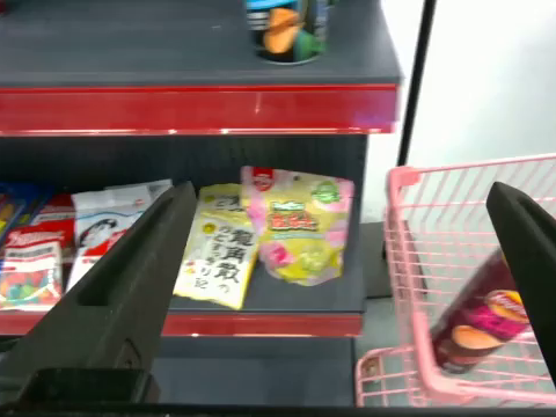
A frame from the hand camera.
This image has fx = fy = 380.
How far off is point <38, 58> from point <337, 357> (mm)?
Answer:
852
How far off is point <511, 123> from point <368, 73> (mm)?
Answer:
1826
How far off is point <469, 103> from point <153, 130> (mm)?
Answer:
1937
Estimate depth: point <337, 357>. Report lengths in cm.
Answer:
94.2
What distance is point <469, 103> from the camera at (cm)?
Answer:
187.2
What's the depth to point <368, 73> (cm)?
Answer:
31.1
